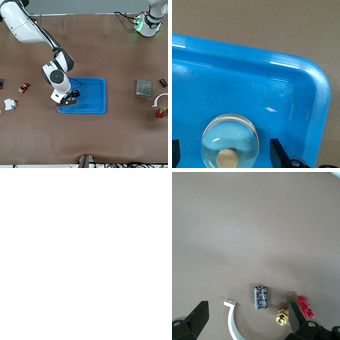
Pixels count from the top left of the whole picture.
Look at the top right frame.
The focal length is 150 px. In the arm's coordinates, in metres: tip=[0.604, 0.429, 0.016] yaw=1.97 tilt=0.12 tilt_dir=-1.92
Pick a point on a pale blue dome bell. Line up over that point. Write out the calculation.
Pale blue dome bell: pixel (230, 146)
Spot straight below the gripper: (224, 141)
Offset right in the image: about 0.008 m
Offset up in the image: about 0.005 m, ignoring height (the point only appears below the landing spot because of the viewpoint)
Image right, in the arm's axes = (cos(yaw), sin(yaw)) = (cos(1.97), sin(1.97)) = (-0.389, 0.921)
Image up, in the arm's axes = (-sin(yaw), cos(yaw)) = (-0.921, -0.389)
Move = offset right * image right + offset up * image up = 0.008 * (-0.389, 0.921) + 0.005 * (-0.921, -0.389) = (-0.008, 0.005) m
New position = tip + move = (0.604, 0.429) + (-0.008, 0.005) = (0.596, 0.434) m
Length of the move = sqrt((-0.008)^2 + 0.005^2) = 0.009 m
Lined up before moving (within 0.02 m)? 0.009 < 0.02, so yes
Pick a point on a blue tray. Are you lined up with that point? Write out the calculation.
Blue tray: pixel (319, 108)
Spot straight below the gripper: (224, 141)
Offset right in the image: about 0.092 m
Offset up in the image: about 0.037 m
Image right, in the arm's axes = (cos(yaw), sin(yaw)) = (cos(1.97), sin(1.97)) = (-0.389, 0.921)
Image up, in the arm's axes = (-sin(yaw), cos(yaw)) = (-0.921, -0.389)
Move = offset right * image right + offset up * image up = 0.092 * (-0.389, 0.921) + 0.037 * (-0.921, -0.389) = (-0.070, 0.070) m
New position = tip + move = (0.604, 0.429) + (-0.070, 0.070) = (0.534, 0.499) m
Length of the move = sqrt((-0.070)^2 + 0.070^2) = 0.099 m
Lined up (within 0.02 m)? 0.099 >= 0.02, so no
